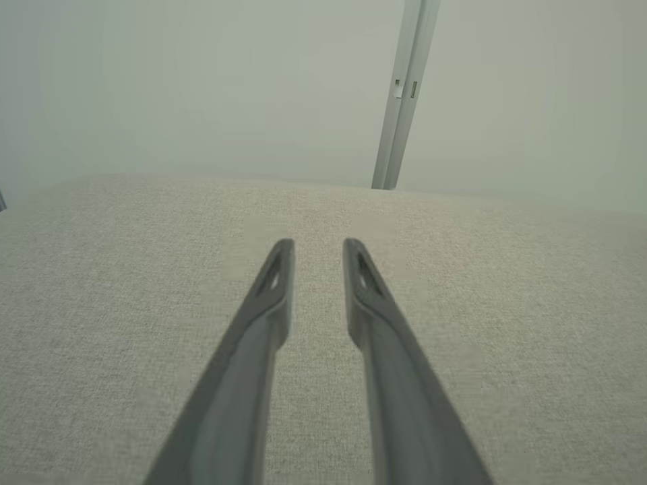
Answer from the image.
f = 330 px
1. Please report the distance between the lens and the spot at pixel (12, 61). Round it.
Approximately 25 inches
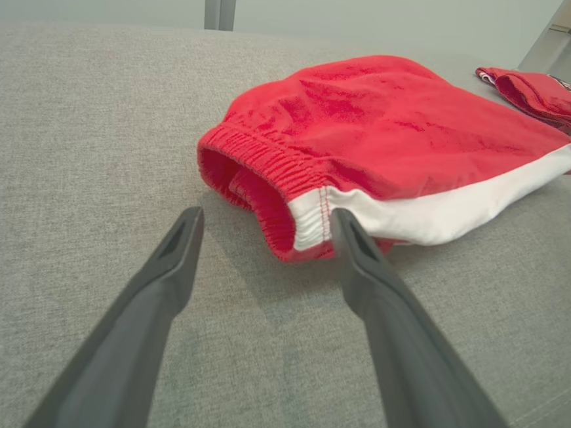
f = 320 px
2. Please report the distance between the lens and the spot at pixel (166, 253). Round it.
Approximately 3 inches
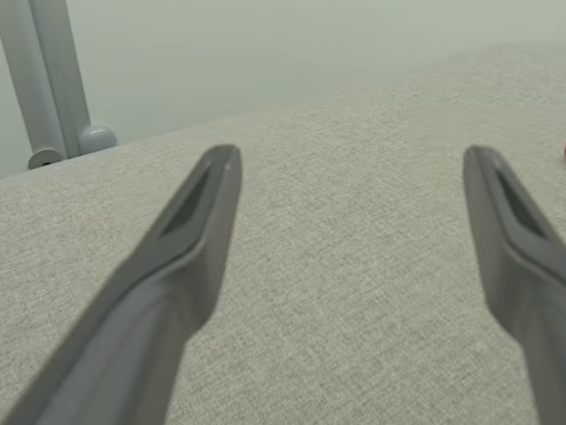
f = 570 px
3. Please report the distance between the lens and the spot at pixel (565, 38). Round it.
Approximately 41 inches
